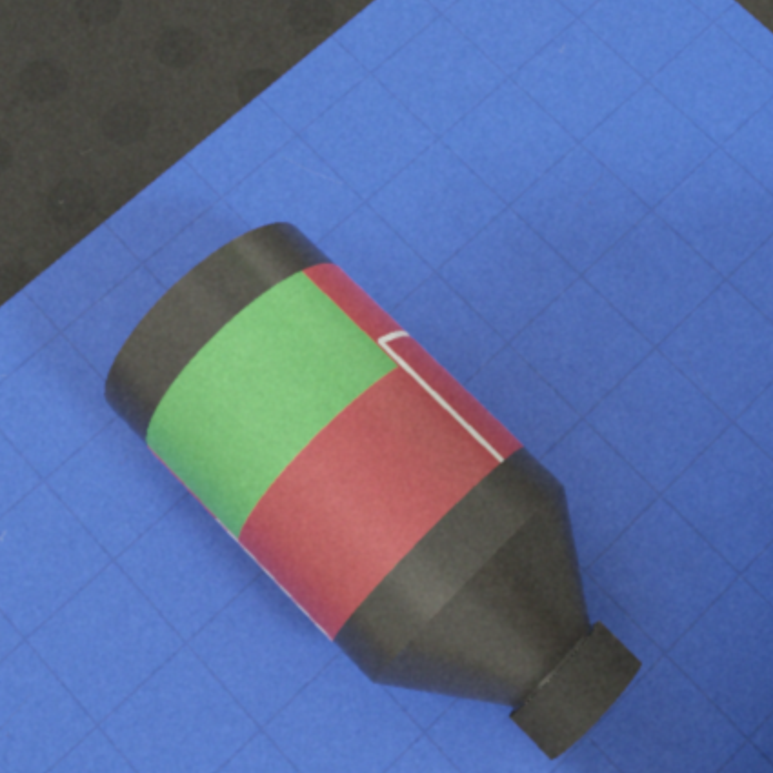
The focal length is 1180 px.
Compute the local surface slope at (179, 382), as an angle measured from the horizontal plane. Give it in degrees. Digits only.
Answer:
31
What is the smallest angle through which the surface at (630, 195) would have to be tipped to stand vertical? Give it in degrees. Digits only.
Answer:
90
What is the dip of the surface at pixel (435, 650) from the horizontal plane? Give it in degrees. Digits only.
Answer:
50
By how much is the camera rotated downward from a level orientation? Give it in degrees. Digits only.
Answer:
76
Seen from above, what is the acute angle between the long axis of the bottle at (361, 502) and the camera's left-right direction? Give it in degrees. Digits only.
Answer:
46
